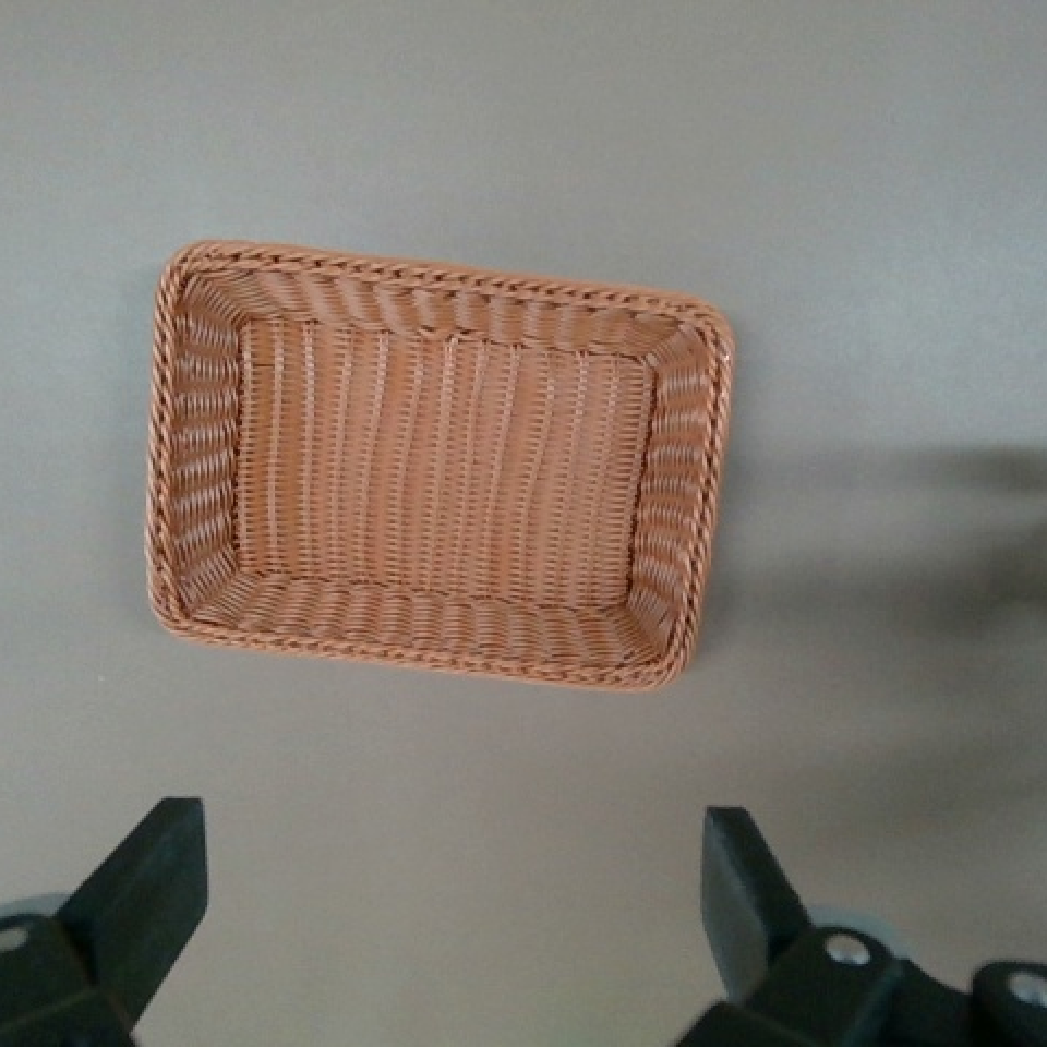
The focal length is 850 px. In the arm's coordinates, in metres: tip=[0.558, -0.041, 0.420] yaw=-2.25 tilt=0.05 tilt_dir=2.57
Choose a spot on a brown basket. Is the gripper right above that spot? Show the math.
Brown basket: at (441, 467)
Going straight down, the gripper lands at: (490, 542)
Gap right in the image ~ -0.031 m
Gap up in the image ~ 0.052 m
Image right, in the arm's axes = (cos(yaw), sin(yaw)) = (cos(-2.25), sin(-2.25)) = (-0.628, -0.778)
Image up, in the arm's axes = (-sin(yaw), cos(yaw)) = (0.778, -0.628)
Move = gap right * image right + gap up * image up = -0.031 * (-0.628, -0.778) + 0.052 * (0.778, -0.628) = (0.060, -0.009) m
New position = tip + move = (0.558, -0.041) + (0.060, -0.009) = (0.618, -0.050) m
Length of the move = sqrt(0.060**2 + (-0.009)**2) = 0.061 m
Lined up (within 0.02 m)? 0.061 >= 0.02, so no
